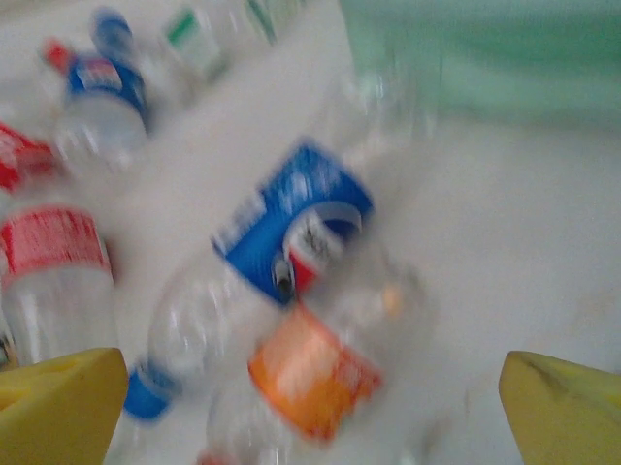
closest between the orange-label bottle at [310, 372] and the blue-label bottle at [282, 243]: The orange-label bottle.
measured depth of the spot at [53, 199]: 30.3 centimetres.
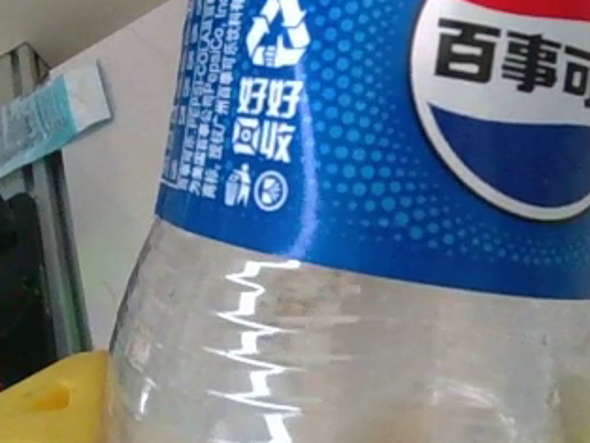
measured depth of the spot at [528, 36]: 6.4 centimetres.
